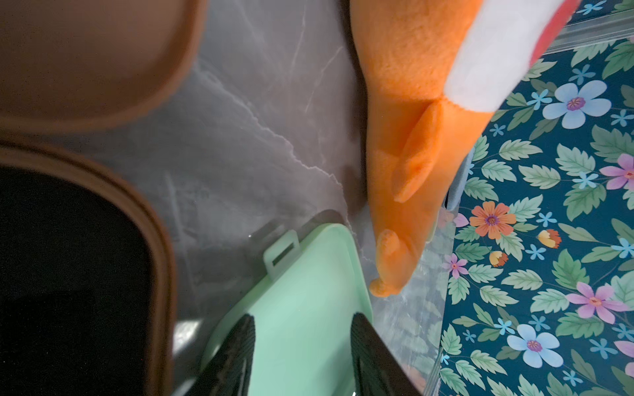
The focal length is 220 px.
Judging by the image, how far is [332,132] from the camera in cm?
12.8

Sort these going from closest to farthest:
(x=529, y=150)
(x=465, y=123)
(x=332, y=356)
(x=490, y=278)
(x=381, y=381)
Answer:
(x=381, y=381) → (x=465, y=123) → (x=332, y=356) → (x=529, y=150) → (x=490, y=278)

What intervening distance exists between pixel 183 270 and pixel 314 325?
0.087 metres

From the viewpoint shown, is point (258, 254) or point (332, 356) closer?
point (258, 254)

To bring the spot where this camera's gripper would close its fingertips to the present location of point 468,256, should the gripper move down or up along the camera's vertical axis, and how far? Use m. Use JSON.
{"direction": "down", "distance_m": 0.093}

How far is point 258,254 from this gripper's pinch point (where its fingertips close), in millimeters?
35

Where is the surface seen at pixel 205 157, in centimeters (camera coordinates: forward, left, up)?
(7.7, 3.5, 1.4)

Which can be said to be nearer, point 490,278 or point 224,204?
point 224,204

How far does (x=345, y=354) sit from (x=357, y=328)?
0.104 meters

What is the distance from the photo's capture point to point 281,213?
106 mm

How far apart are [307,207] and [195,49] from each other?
78 millimetres

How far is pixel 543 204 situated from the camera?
492 mm

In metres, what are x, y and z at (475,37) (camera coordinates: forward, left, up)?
(0.080, -0.061, 0.055)

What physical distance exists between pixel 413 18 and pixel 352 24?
0.128 ft

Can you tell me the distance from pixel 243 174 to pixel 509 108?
0.689 metres

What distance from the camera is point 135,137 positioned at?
62 mm

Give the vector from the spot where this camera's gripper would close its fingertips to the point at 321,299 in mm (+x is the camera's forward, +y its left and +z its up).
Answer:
(39, -9, -7)

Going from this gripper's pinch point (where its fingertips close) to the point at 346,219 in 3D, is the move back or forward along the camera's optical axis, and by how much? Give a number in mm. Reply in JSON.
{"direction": "forward", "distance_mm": 56}

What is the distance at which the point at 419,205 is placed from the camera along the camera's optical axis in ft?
0.393

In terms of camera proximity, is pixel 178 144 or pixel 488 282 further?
pixel 488 282

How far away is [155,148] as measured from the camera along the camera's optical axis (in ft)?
0.217

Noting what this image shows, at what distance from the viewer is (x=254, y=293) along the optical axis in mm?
100

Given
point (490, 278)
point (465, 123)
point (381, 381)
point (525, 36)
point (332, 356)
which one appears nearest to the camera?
point (381, 381)

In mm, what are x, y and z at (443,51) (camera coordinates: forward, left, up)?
(87, -54, 54)

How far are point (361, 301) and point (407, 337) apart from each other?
19.7cm

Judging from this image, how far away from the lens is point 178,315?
0.253ft

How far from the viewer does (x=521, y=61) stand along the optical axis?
0.298 ft
